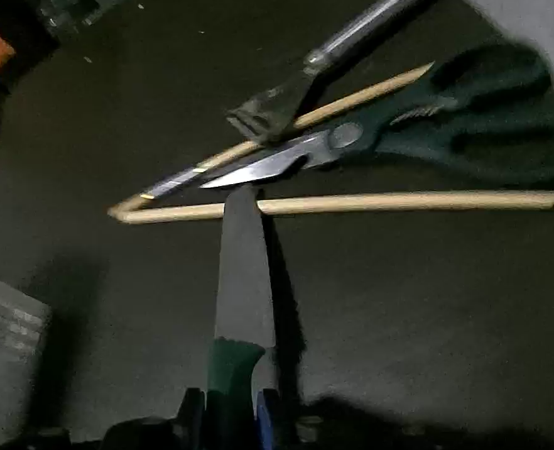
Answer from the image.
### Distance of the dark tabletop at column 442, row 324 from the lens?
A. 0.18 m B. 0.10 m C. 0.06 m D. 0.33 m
A. 0.18 m

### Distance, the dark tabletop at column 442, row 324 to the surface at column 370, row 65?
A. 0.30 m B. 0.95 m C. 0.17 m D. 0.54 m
C. 0.17 m

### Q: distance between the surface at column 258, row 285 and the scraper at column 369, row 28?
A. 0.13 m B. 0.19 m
B. 0.19 m

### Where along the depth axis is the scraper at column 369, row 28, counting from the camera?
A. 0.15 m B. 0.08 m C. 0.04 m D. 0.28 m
D. 0.28 m

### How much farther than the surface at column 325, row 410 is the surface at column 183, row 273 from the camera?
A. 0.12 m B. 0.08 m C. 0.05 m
B. 0.08 m

